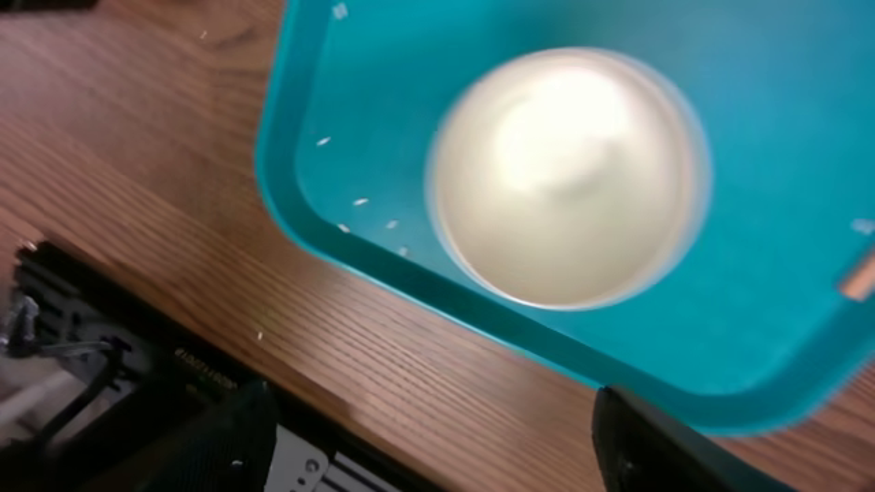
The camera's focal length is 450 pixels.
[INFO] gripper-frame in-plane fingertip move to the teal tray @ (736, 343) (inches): right by 5.9, down by 2.6
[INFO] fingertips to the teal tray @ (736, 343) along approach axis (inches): 4.3
